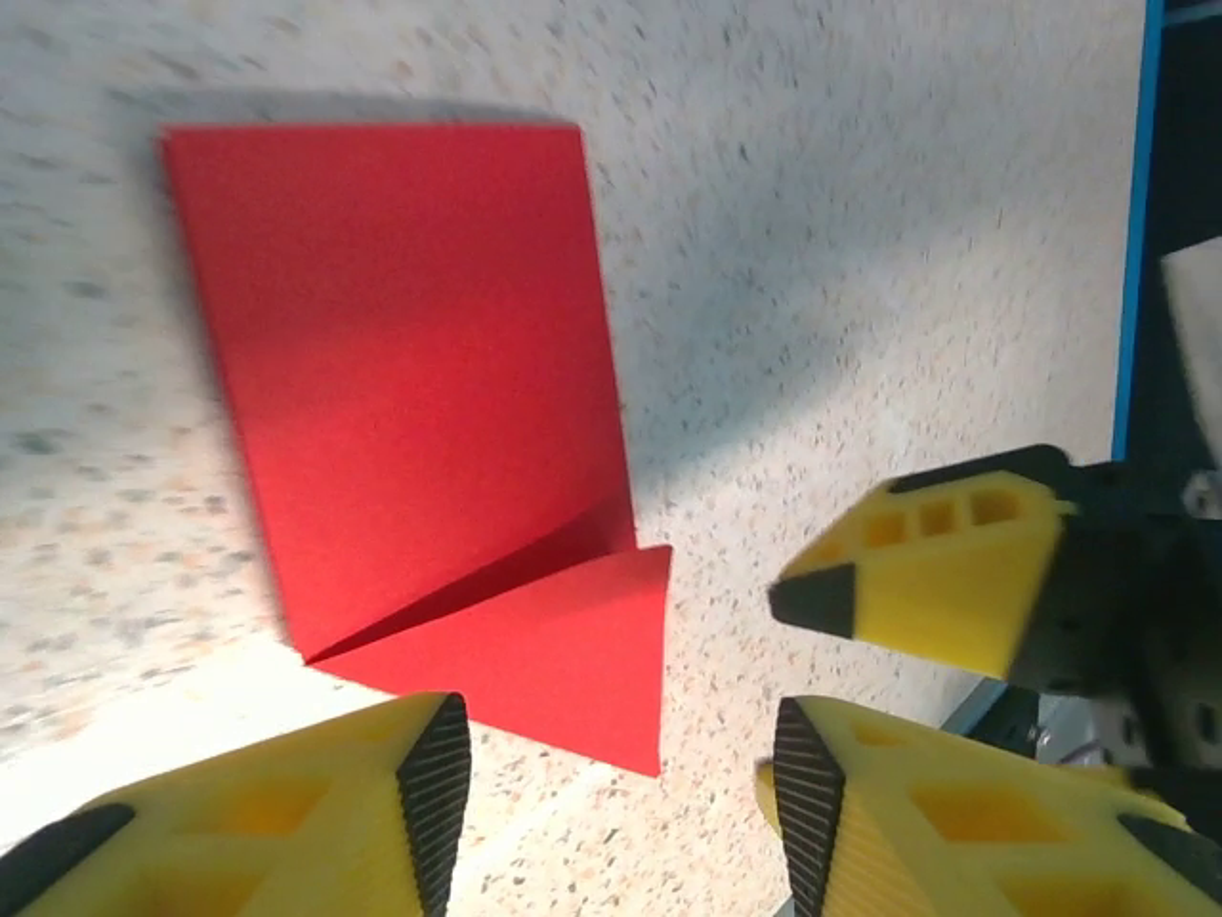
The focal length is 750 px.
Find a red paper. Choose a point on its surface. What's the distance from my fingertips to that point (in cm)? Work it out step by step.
Where the fingertips would meet: pixel (621, 730), depth ≈ 9.3 cm
Red paper: pixel (401, 285), depth ≈ 15.7 cm
Ahead = object depth - fingertip depth = 15.7 - 9.3 = 6.4 cm
Right of the fingertips ≈ -4.5 cm
Down from the fingertips ≈ -7.1 cm
Straight-line distance = √(ahead² + right² + down²) = √(6.4² + (-4.5)² + (-7.1)²) = 10.6 cm
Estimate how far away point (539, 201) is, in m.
0.176
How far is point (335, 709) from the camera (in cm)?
16.1
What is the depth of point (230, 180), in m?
0.132
